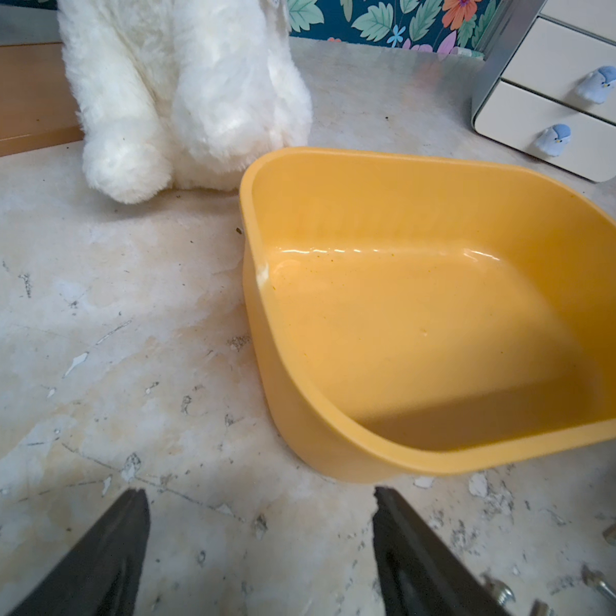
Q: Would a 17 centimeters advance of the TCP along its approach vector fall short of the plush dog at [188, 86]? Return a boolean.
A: False
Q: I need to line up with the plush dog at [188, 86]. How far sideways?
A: Close to 34 millimeters to the left.
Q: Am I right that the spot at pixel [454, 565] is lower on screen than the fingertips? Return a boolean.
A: True.
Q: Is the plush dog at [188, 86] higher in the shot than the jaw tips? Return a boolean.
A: True.
